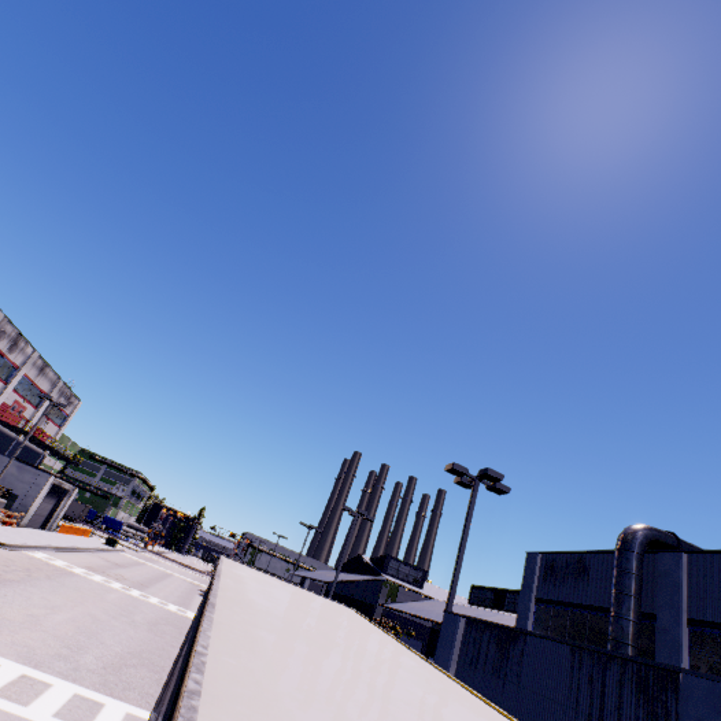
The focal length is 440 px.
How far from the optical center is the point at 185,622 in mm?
25783

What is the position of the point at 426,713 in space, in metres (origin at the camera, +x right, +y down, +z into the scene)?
(0.40, 2.17, 2.60)

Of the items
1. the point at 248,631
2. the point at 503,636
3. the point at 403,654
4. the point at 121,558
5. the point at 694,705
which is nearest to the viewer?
the point at 248,631

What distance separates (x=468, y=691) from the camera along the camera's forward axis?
13.5 feet

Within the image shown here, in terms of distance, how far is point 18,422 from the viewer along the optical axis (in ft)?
131

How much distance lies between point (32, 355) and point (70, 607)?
1277 inches

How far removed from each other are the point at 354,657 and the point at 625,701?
7.52 metres

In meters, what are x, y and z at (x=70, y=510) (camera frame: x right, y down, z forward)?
(-51.23, 26.61, 72.41)

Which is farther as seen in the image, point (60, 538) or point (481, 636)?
point (60, 538)

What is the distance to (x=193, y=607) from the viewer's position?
3346 cm

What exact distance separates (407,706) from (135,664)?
16.9m

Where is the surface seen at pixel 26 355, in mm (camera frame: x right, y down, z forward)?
(-32812, -330, 40863)

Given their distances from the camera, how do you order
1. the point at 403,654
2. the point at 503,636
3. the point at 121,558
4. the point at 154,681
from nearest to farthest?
1. the point at 403,654
2. the point at 503,636
3. the point at 154,681
4. the point at 121,558

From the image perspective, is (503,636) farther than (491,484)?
No

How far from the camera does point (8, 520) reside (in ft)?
110

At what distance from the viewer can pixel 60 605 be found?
1798 centimetres

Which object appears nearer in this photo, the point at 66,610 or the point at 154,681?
the point at 154,681

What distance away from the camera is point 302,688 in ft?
6.70

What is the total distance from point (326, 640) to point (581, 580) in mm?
21135

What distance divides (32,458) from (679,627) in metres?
61.1

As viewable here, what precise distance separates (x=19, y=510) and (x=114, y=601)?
792 inches

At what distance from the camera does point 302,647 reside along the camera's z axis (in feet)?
9.69

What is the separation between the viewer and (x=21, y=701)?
29.1ft
